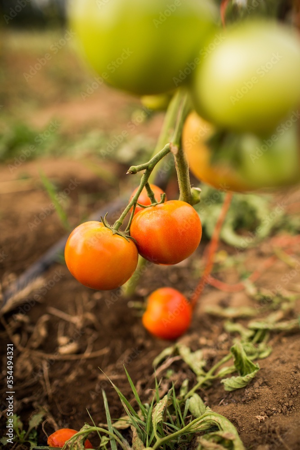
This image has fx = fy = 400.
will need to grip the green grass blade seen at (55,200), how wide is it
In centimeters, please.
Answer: ~0.8 centimeters.
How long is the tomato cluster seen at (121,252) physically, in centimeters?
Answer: ~12.0 centimeters.
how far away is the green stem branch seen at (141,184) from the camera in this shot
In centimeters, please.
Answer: ~35.1 centimeters.
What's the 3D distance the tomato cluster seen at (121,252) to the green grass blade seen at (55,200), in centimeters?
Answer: ~27.2 centimeters.
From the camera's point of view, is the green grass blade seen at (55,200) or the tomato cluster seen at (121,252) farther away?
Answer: The green grass blade.
